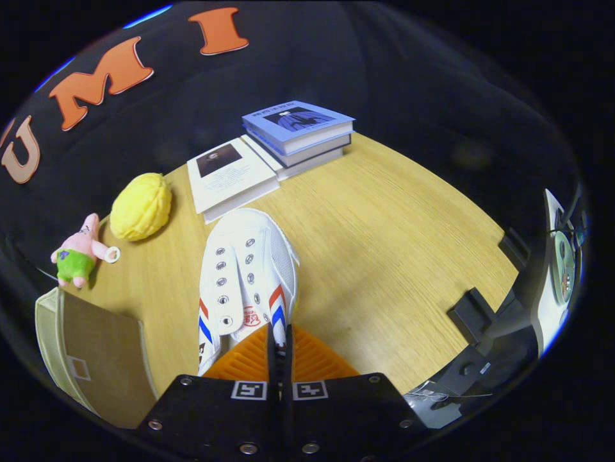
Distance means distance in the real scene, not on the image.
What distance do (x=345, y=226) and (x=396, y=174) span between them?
185mm

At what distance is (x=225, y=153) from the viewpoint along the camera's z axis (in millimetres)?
470

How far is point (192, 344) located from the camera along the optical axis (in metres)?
0.218

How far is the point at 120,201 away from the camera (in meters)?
0.294

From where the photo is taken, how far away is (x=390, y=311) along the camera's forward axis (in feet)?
0.748

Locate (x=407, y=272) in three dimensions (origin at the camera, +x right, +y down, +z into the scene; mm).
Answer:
(136, 62, 258)

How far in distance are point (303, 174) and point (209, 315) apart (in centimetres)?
36.0

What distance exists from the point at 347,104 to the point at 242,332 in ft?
2.853

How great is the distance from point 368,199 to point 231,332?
314 mm

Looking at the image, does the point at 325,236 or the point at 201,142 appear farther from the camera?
the point at 201,142

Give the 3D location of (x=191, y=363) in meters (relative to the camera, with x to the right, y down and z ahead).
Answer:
(-0.152, 0.208, 0.198)

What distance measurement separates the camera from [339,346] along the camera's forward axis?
0.685 feet

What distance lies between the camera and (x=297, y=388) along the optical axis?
0.059 meters

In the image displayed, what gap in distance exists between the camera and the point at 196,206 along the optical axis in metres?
0.349

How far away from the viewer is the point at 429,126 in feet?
1.916

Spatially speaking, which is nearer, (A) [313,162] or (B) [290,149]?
(B) [290,149]

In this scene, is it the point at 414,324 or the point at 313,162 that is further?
the point at 313,162

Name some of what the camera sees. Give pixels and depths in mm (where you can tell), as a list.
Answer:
- yellow ball [142,206]: 307 mm
- open box [90,353]
- plush toy [80,253]
- white shoe [245,276]
